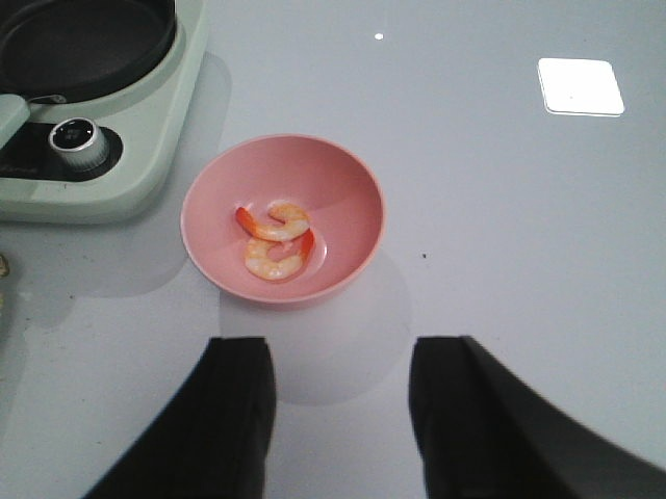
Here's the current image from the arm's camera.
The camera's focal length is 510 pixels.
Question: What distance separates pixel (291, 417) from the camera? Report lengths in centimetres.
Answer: ~32.5 cm.

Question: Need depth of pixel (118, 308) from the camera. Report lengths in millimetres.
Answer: ~365 mm.

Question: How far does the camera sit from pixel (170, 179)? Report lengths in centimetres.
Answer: ~42.6 cm.

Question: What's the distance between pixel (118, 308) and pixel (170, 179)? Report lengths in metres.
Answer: ~0.117 m.

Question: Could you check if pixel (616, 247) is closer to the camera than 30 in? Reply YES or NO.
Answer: YES.

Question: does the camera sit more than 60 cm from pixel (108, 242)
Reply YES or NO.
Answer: NO.

